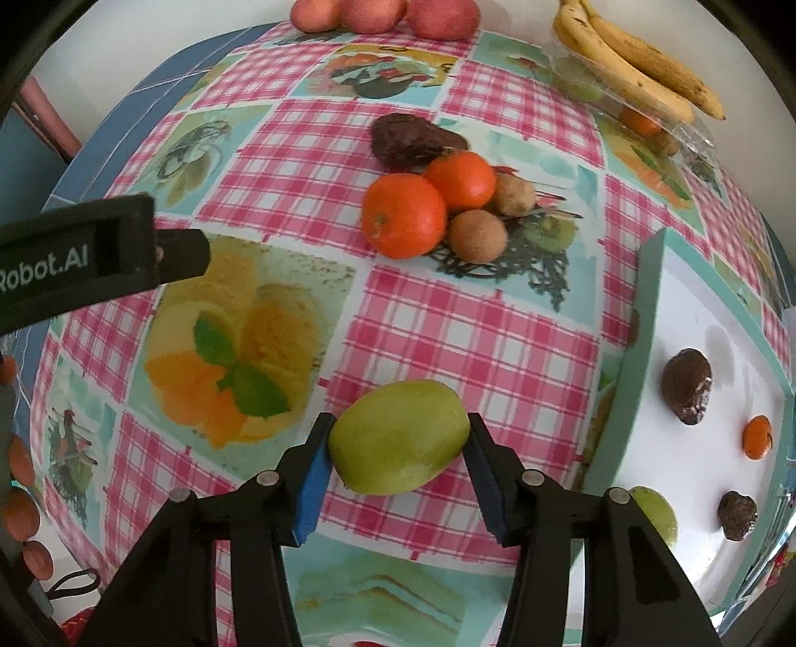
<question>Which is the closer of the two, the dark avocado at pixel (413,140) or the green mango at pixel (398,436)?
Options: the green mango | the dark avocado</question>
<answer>the green mango</answer>
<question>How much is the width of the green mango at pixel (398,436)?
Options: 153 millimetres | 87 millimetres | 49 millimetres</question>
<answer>49 millimetres</answer>
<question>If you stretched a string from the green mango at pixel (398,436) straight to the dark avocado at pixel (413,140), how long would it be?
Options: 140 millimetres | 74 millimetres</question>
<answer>140 millimetres</answer>
